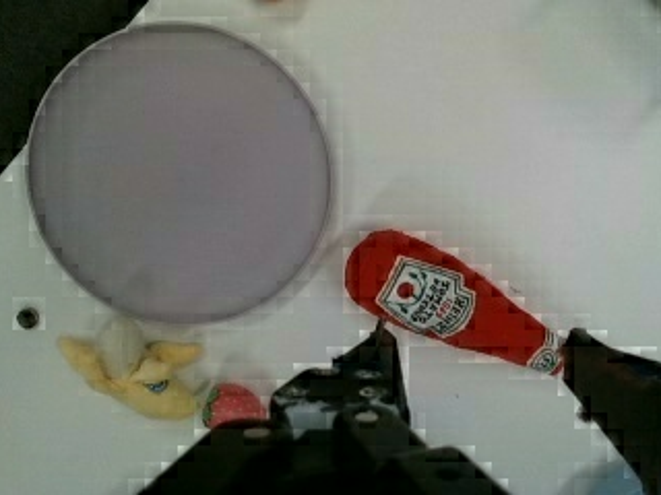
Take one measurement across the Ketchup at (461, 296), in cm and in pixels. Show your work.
Real size: about 6.0 cm
Edges: (444, 341), (472, 268)
Size in the image = sqrt((472 - 444)^2 + (341 - 268)^2) = 78 px
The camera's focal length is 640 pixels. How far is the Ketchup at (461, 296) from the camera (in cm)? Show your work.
Depth = focal length * real size / size in the image = 640 * 6.0 / 78 = 49.2 cm
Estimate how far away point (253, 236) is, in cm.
51.4
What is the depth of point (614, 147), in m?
0.55
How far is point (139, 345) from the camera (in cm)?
52.6
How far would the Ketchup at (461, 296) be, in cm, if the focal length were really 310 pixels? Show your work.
Depth = focal length * real size / size in the image = 310 * 6.0 / 78 = 23.8 cm
